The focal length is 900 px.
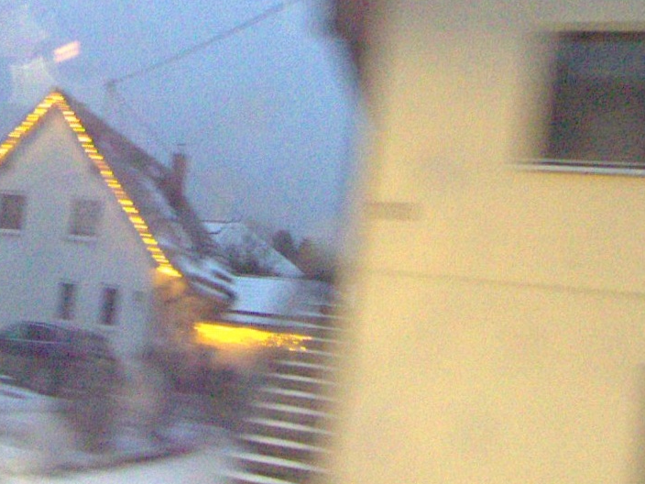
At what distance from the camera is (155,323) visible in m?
27.8

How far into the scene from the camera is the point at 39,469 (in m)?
8.20

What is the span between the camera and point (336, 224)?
845cm

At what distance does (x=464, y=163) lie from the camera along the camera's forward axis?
843cm

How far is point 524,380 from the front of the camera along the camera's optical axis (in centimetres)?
804

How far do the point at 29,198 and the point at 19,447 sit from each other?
21.5 m

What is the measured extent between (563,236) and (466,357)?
1233mm

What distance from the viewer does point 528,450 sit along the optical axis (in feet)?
26.1

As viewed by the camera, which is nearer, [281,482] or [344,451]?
[344,451]

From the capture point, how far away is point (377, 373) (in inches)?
324

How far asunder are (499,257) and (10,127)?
2362 cm

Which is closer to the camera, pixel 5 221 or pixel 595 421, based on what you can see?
pixel 595 421

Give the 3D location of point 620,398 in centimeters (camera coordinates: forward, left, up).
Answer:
(792, -232, -123)

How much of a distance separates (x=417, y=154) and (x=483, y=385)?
2.02 meters

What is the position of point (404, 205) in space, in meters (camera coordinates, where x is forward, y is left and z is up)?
(8.42, -0.68, 0.29)

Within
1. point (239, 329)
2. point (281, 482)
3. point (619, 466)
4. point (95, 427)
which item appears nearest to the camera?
point (619, 466)

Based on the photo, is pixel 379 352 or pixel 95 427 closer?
pixel 379 352

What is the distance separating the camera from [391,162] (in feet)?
28.0

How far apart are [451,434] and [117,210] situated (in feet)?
70.2

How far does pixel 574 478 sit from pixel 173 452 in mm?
5865

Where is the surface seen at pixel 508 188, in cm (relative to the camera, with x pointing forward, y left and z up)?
(834, -151, 41)

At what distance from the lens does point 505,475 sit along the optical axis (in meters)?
7.97

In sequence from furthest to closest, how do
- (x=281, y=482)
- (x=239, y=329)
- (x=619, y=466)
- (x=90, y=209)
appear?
(x=239, y=329) → (x=90, y=209) → (x=281, y=482) → (x=619, y=466)
